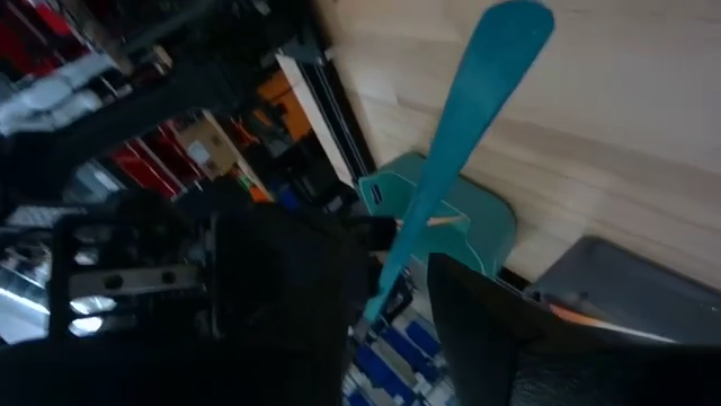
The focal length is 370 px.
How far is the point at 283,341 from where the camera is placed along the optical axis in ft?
0.184

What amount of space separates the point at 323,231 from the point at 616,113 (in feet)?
0.745

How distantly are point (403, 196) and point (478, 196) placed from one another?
15.8 centimetres

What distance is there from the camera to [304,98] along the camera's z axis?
0.656 meters

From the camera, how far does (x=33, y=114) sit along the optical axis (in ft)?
6.188

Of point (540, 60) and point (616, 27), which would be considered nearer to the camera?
point (616, 27)

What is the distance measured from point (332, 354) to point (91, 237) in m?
0.134

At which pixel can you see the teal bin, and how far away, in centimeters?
[479,220], 39.4 centimeters

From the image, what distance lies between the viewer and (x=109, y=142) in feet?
1.364

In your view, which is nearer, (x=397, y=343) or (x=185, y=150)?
(x=185, y=150)

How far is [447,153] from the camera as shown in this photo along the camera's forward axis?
103mm

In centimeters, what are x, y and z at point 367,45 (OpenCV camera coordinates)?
(0.6, -18.3, 41.4)

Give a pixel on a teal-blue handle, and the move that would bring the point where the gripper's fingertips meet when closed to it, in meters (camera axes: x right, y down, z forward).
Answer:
(468,134), offset (0.018, -0.038, -0.011)

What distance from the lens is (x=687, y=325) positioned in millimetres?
278

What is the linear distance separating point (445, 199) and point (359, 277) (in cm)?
30.7

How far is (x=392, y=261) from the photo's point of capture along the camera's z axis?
4.78 inches

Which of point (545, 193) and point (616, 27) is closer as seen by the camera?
point (616, 27)

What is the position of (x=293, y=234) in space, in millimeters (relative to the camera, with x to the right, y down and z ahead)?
(-28, 11, 150)

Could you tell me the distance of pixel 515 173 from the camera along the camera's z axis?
373 millimetres
